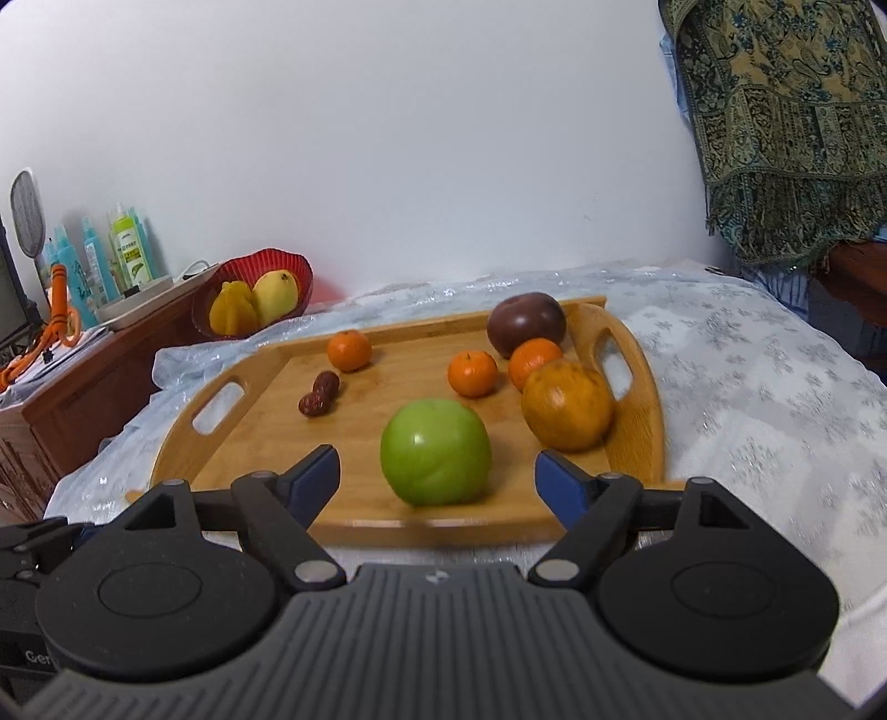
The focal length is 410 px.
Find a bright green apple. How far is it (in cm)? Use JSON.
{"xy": [436, 453], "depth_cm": 19.1}
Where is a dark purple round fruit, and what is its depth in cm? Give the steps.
Position in the image: (528, 316)
Endpoints: (487, 333), (564, 312)
Apparent size = √((564 − 487)² + (333 − 312)²) = 80 px
Physical size ≈ 6.5 cm
Distance from the camera = focal length × physical size / apparent size = 410 × 6.5 / 80 = 33.3 cm
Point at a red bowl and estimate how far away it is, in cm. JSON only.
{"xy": [248, 268], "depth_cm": 71.6}
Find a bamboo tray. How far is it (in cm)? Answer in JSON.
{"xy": [263, 433], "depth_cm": 32.0}
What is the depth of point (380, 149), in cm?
64.4
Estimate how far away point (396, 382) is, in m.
0.350
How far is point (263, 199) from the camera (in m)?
0.707
